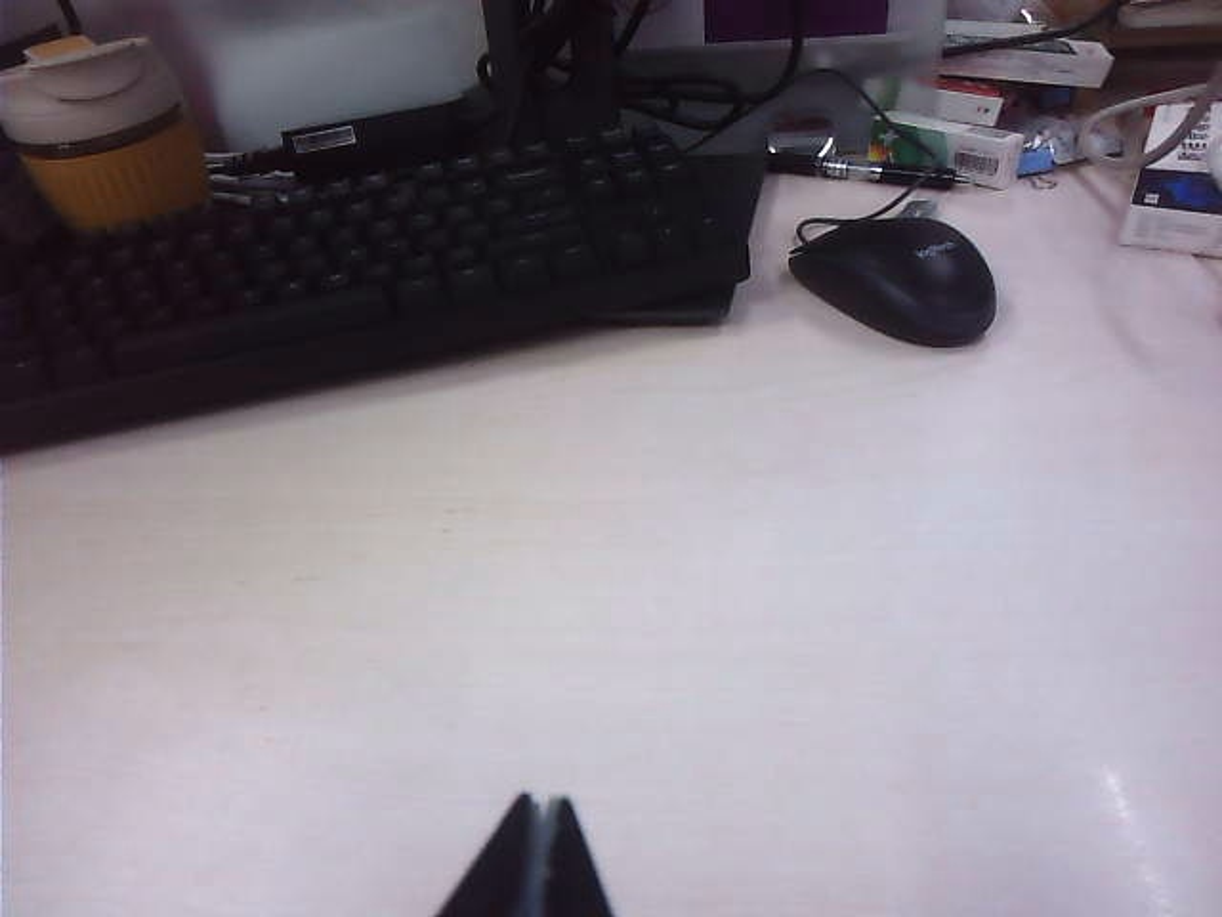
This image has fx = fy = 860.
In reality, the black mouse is 5.7 centimeters wide.
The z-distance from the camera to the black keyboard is 41.1 centimeters.
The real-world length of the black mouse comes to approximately 8.9 centimeters.
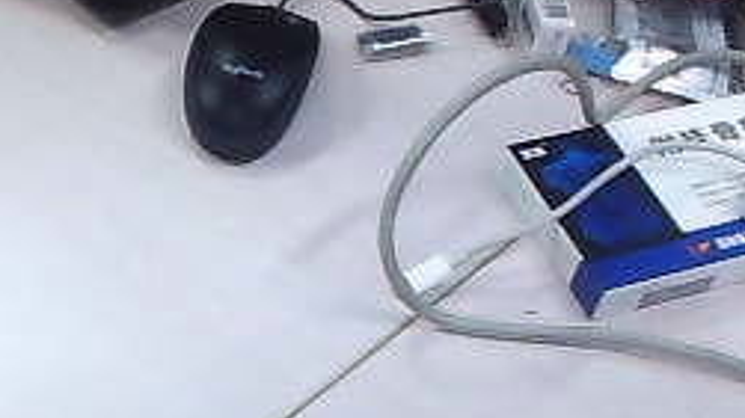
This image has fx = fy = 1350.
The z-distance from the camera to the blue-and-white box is 63.6 centimeters.
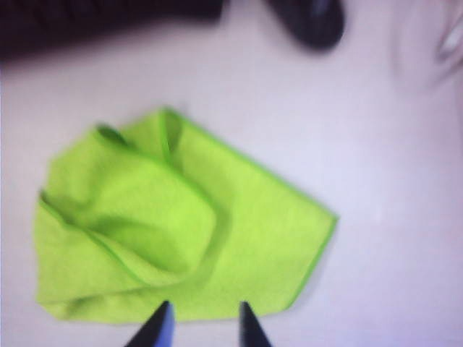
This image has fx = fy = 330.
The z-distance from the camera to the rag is 26.0 centimeters.
